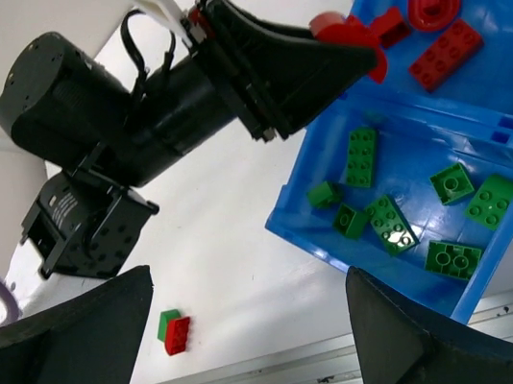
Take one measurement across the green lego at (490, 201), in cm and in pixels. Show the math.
Actual size ≈ 4.6 cm
Endpoints: (479, 223), (503, 178)
Apparent size = √((503 − 479)² + (223 − 178)²) = 51 px
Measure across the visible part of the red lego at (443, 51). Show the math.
Actual size ≈ 3.5 cm
Endpoints: (434, 42), (458, 67)
Apparent size = √((458 − 434)² + (67 − 42)²) = 35 px
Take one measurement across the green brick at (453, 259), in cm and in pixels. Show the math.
Actual size ≈ 3.1 cm
Endpoints: (450, 276), (456, 245)
Apparent size = √((456 − 450)² + (276 − 245)²) = 32 px
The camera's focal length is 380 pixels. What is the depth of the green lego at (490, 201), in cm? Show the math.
Distance = focal length × actual size / apparent size = 380 × 4.6 / 51 = 34.3 cm
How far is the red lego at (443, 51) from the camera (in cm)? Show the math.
Distance = focal length × actual size / apparent size = 380 × 3.5 / 35 = 38.0 cm
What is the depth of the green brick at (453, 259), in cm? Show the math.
Distance = focal length × actual size / apparent size = 380 × 3.1 / 32 = 36.8 cm
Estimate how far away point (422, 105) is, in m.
0.296
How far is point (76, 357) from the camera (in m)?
0.090
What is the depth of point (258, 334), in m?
0.541
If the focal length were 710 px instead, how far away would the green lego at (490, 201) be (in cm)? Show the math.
Distance = focal length × actual size / apparent size = 710 × 4.6 / 51 = 64.0 cm
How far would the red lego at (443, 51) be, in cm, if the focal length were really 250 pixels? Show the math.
Distance = focal length × actual size / apparent size = 250 × 3.5 / 35 = 25.0 cm
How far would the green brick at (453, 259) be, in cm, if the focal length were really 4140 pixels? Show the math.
Distance = focal length × actual size / apparent size = 4140 × 3.1 / 32 = 401.1 cm
